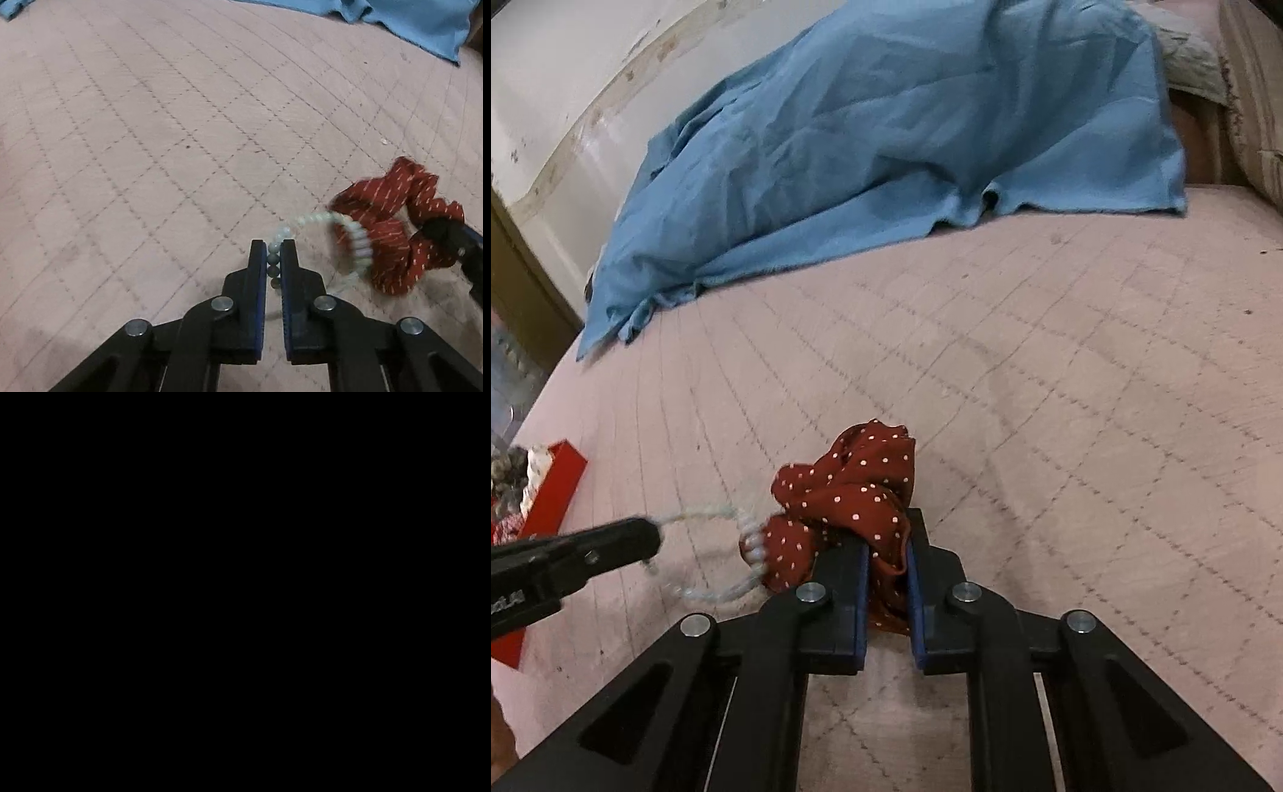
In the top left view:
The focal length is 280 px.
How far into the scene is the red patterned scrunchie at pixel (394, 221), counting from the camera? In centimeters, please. 16 cm.
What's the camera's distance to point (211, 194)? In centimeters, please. 18 cm.
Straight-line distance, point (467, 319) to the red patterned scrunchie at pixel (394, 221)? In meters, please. 0.13 m.
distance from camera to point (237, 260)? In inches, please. 6 in.
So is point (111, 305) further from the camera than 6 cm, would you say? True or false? True.
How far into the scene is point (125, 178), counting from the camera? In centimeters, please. 18 cm.
